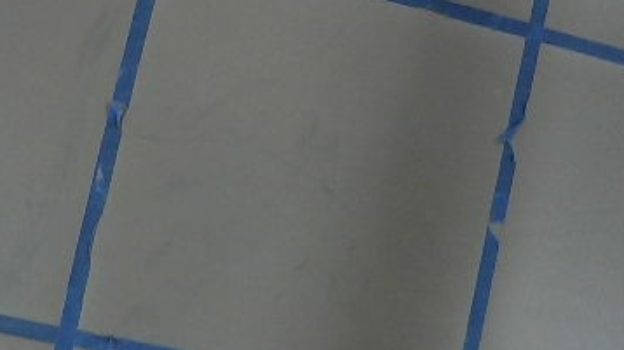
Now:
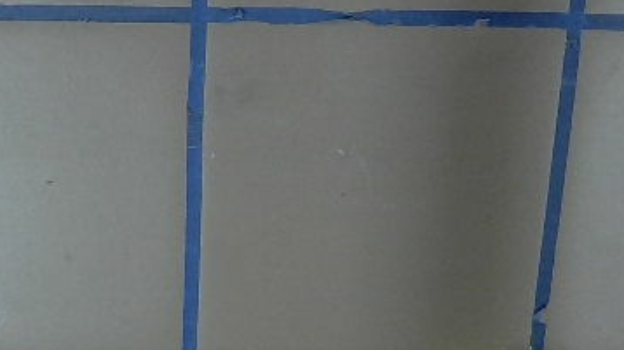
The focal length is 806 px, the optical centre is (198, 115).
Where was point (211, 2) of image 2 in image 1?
[83, 325]
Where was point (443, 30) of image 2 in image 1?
out of view
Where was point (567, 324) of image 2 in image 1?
out of view
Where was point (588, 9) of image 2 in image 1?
out of view
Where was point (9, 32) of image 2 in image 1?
out of view
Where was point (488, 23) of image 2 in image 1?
out of view
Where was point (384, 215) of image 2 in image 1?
out of view
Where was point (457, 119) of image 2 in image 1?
out of view
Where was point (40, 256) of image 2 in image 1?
out of view
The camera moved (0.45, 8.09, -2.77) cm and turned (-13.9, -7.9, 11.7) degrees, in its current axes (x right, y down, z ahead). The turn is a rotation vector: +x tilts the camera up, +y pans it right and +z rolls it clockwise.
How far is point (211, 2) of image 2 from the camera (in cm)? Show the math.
Same point in image 1: (83, 325)
Lens distortion: small
With the camera's turn undone = (83, 325) rotated by (13.9, 7.9, -11.7) degrees = (220, 132)
Parallax in y = 132 - 2 = 130 px
Pixels from centre = 132 - 115 = 17 px
Depth = (focal length * move down - pixels from centre * move ahead) / parallax = (806 * 8.09 - 17 * (-2.77)) / 130 = (6520.54 - (-47.09)) / 130 = 6567.63 / 130 = 50.5 cm
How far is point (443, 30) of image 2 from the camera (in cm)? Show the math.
Same point in image 1: out of view, so can't triangulate
Estimated depth ≈ 51.0 cm
